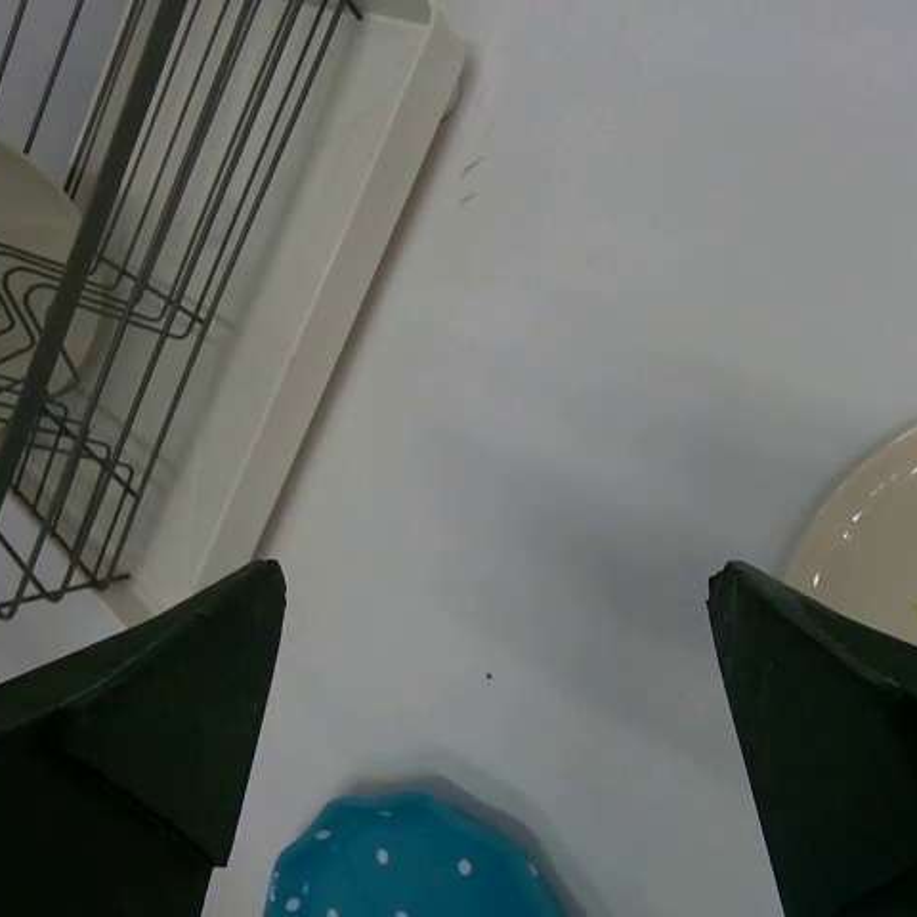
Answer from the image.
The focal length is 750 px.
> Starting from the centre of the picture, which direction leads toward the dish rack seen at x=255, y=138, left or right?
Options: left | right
left
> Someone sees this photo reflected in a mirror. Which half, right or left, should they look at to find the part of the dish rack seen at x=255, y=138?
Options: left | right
right
